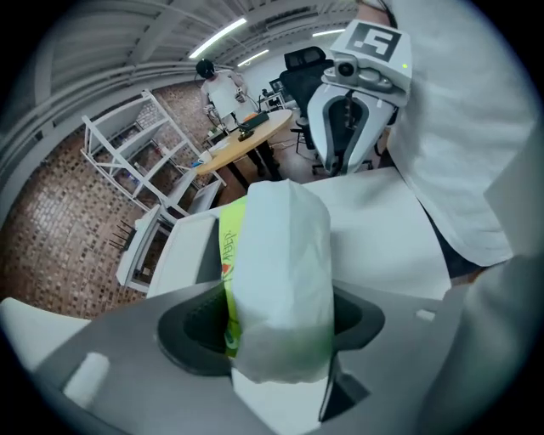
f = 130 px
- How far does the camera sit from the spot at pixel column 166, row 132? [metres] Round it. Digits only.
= 1.74
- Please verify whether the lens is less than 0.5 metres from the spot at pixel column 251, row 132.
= No
